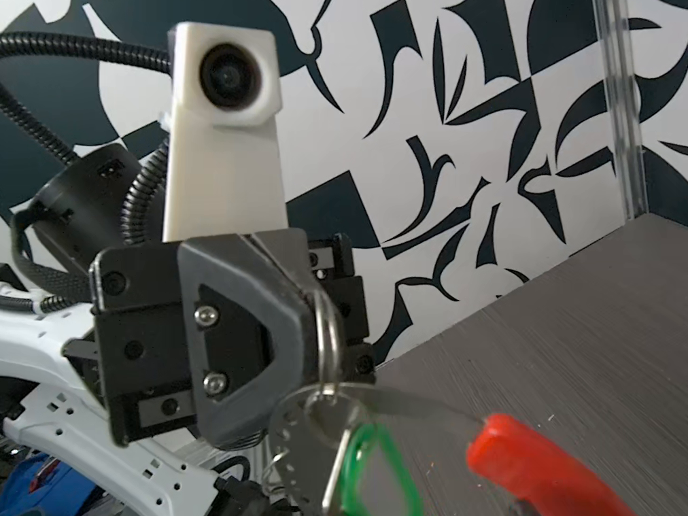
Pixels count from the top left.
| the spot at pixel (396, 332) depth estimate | 83 centimetres |
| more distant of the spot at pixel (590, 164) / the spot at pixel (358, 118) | The spot at pixel (590, 164) |
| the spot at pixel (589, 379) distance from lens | 56 centimetres |
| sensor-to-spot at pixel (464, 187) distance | 76 centimetres |
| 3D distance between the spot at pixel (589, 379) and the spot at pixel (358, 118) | 47 centimetres |
